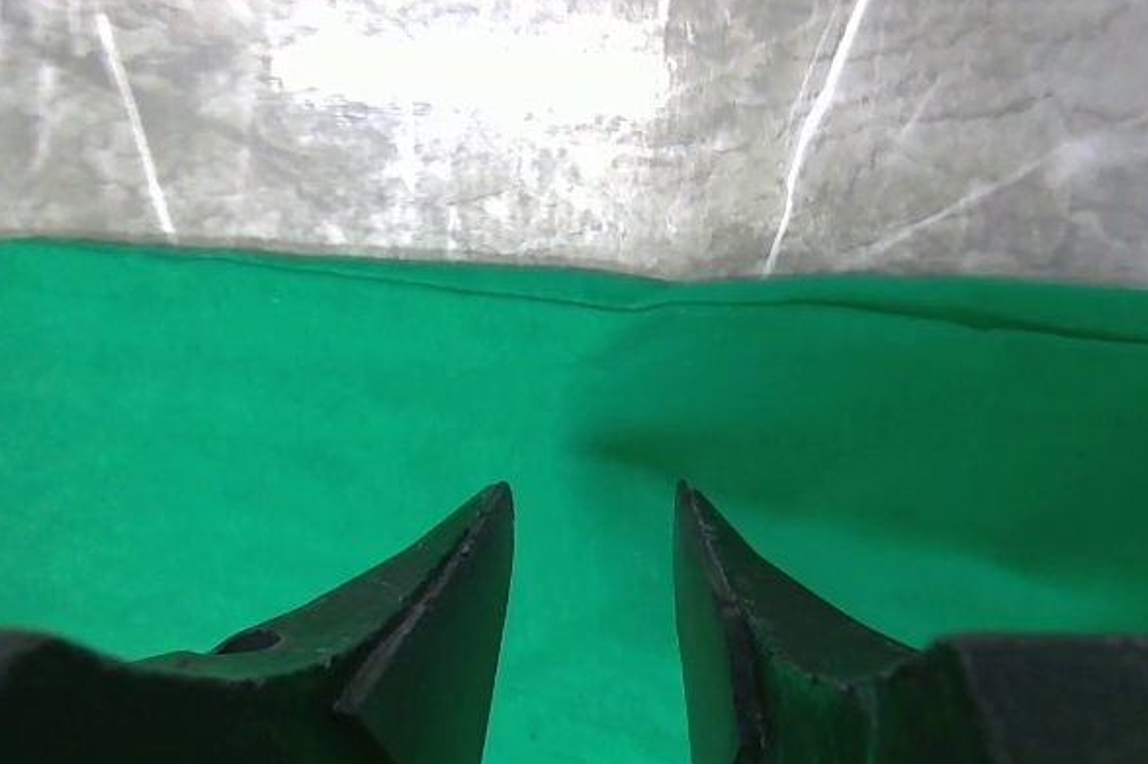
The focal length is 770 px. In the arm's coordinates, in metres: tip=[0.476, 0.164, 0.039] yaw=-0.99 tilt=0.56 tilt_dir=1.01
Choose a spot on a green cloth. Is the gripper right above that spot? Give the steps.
Green cloth: pixel (218, 432)
Where the gripper would land: (616, 465)
Error right in the image ≈ -0.102 m
Error up in the image ≈ -0.002 m
Image right, in the arm's axes = (cos(yaw), sin(yaw)) = (cos(-0.99), sin(-0.99)) = (0.549, -0.836)
Image up, in the arm's axes = (-sin(yaw), cos(yaw)) = (0.836, 0.549)
Move = error right * image right + error up * image up = -0.102 * (0.549, -0.836) + (-0.002) * (0.836, 0.549) = (-0.058, 0.084) m
New position = tip + move = (0.476, 0.164) + (-0.058, 0.084) = (0.418, 0.248) m
Distance to move = sqrt((-0.058)^2 + 0.084^2) = 0.102 m
Lined up (within 0.02 m)? 0.102 >= 0.02, so no
